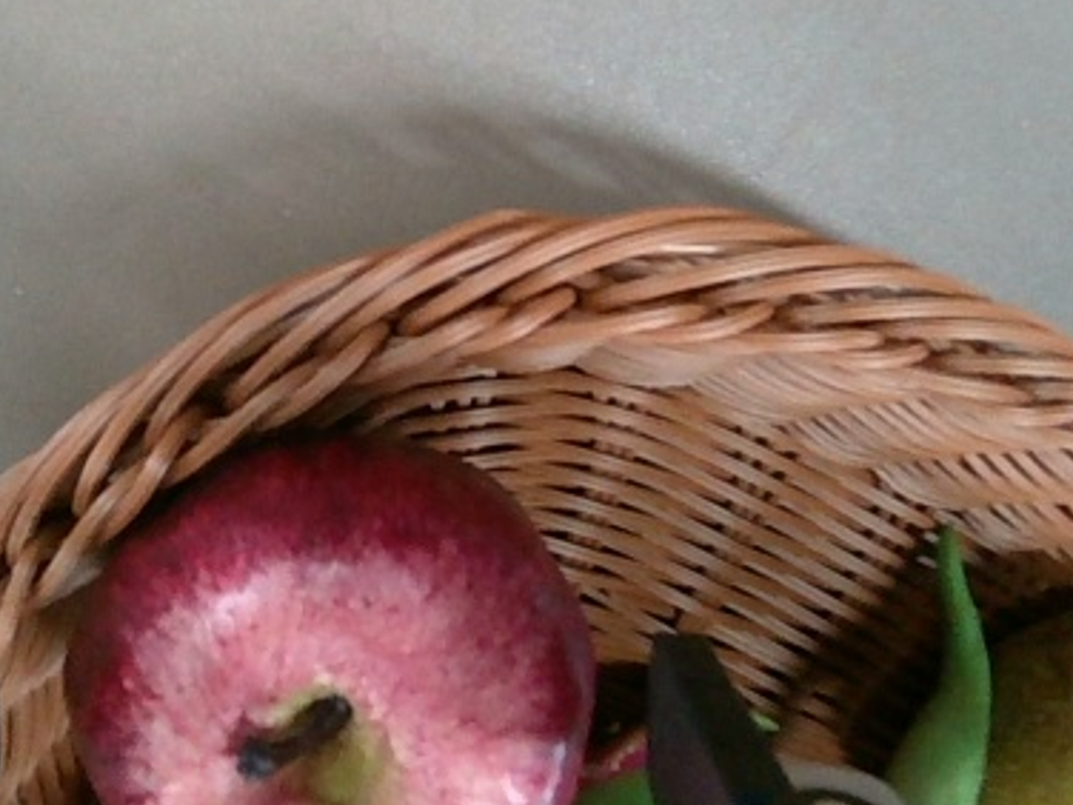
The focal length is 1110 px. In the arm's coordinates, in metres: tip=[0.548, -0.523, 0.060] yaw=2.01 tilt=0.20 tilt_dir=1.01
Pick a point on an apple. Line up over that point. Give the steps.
Apple: pixel (329, 666)
Where the gripper would land: (321, 696)
Gap right in the image ≈ 0.000 m
Gap up in the image ≈ 0.017 m
Image right, in the arm's axes = (cos(yaw), sin(yaw)) = (cos(2.01), sin(2.01)) = (-0.425, 0.905)
Image up, in the arm's axes = (-sin(yaw), cos(yaw)) = (-0.905, -0.425)
Move = gap right × image right + gap up × image up = 0.000 × (-0.425, 0.905) + 0.017 × (-0.905, -0.425) = (-0.015, -0.007) m
Goal = tip + move = (0.548, -0.523) + (-0.015, -0.007) = (0.533, -0.530) m
Distance to move = √((-0.015)² + (-0.007)²) = 0.017 m
Lined up to begin with (within 0.02 m)? 0.017 < 0.02, so yes
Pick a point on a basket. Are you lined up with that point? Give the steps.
Basket: pixel (740, 409)
Where the gripper would land: (321, 696)
Gap right in the image ≈ 0.085 m
Gap up in the image ≈ 0.020 m
Image right, in the arm's axes = (cos(yaw), sin(yaw)) = (cos(2.01), sin(2.01)) = (-0.425, 0.905)
Image up, in the arm's axes = (-sin(yaw), cos(yaw)) = (-0.905, -0.425)
Move = gap right × image right + gap up × image up = 0.085 × (-0.425, 0.905) + 0.020 × (-0.905, -0.425) = (-0.054, 0.068) m
Goal = tip + move = (0.548, -0.523) + (-0.054, 0.068) = (0.494, -0.455) m
Distance to move = √((-0.054)² + 0.068²) = 0.087 m
Lined up (within 0.02 m)? 0.087 ≥ 0.02, so no
